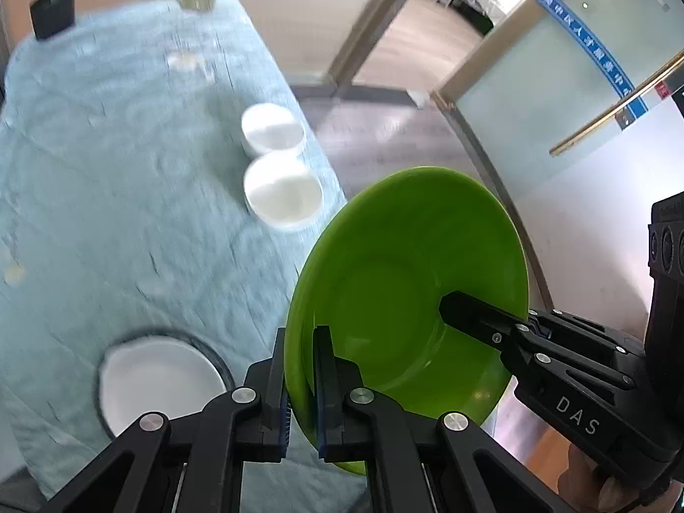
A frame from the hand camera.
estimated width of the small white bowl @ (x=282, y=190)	12.0 cm
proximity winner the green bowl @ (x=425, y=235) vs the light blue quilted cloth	the green bowl
